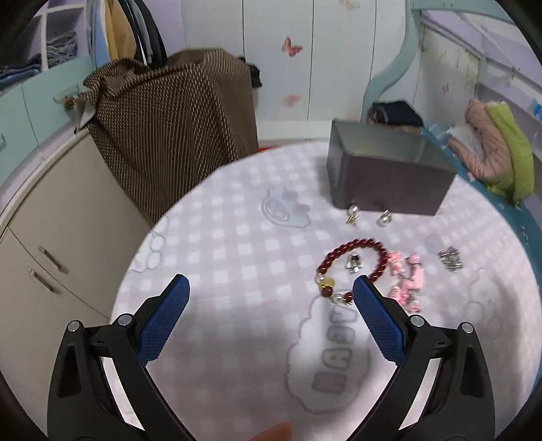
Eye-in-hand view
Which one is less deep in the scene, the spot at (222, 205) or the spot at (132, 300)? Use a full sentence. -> In the comparison between the spot at (222, 205) and the spot at (132, 300), the closer to the camera is the spot at (132, 300).
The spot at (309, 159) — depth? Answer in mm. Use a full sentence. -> The spot at (309, 159) is at a depth of 286 mm.
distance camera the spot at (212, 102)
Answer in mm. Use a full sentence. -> The spot at (212, 102) sits 471 mm from the camera.
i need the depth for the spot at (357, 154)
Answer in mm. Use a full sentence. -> Along the camera's viewing axis, the spot at (357, 154) is 167 mm out.
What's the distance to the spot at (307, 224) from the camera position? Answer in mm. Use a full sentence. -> The camera is separated from the spot at (307, 224) by 202 mm.
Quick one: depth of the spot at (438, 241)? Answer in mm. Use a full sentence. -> The spot at (438, 241) has a depth from the camera of 176 mm.
